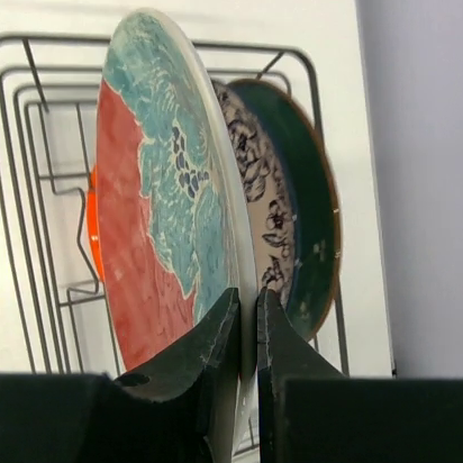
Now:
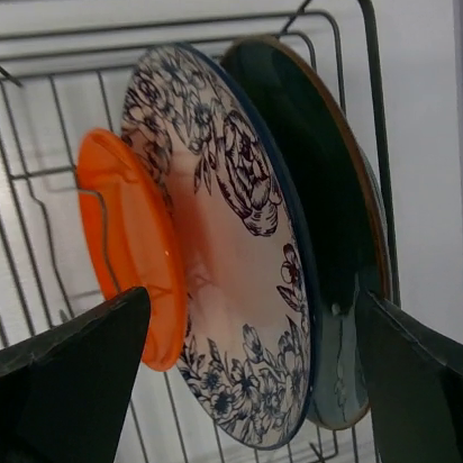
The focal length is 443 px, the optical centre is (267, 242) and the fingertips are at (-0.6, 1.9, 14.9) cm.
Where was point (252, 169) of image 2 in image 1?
[246, 157]
